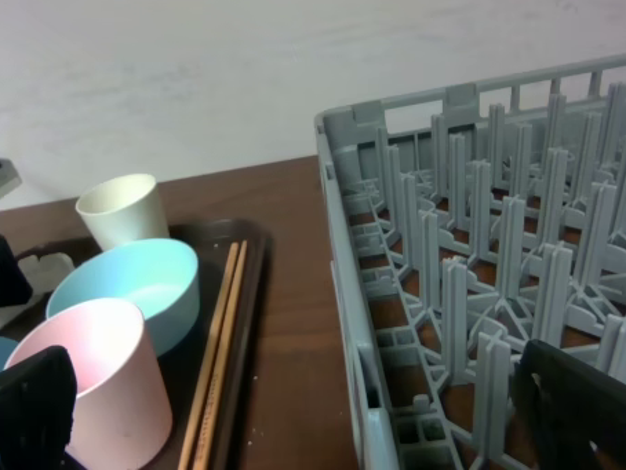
Before approaching the pink cup, the arm must first move 3.4 inches to the left and 4.8 inches down.
To be level with the pink cup, the gripper must still advance 3.6 inches.
